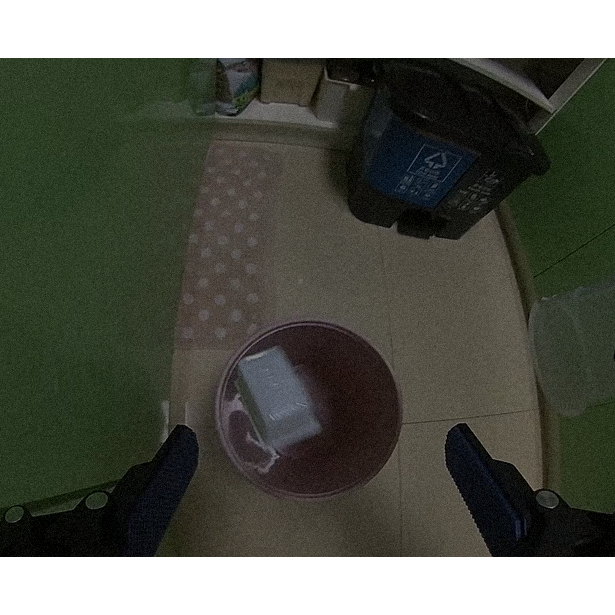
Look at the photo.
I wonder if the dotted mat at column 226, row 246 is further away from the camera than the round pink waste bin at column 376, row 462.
yes
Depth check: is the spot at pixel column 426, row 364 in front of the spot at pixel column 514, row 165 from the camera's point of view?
no
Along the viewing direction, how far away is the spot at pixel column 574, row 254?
26.1 in
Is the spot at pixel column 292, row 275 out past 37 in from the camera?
no
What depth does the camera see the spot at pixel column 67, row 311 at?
7.7 in
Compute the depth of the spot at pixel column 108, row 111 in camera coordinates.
8.1 in
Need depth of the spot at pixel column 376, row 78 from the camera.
23.1 in
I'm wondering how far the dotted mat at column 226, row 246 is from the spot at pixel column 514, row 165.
26.1 in
